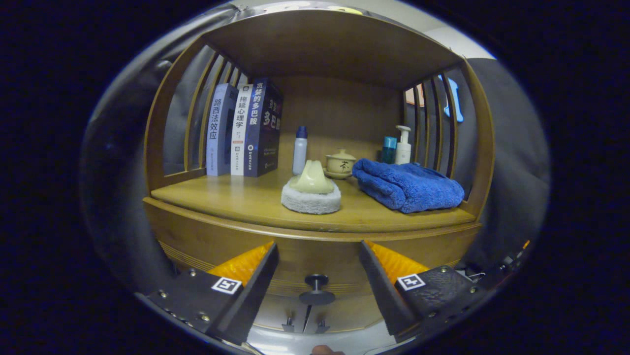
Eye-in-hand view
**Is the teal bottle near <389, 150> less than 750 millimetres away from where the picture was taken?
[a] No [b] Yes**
b

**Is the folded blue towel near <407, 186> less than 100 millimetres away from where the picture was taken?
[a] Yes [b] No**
b

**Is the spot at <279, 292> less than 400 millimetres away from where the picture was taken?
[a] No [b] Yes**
b

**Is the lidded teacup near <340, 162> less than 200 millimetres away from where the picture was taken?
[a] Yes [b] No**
b

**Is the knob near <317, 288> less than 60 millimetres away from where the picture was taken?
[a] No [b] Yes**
a

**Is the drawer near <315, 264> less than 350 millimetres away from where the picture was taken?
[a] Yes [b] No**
a

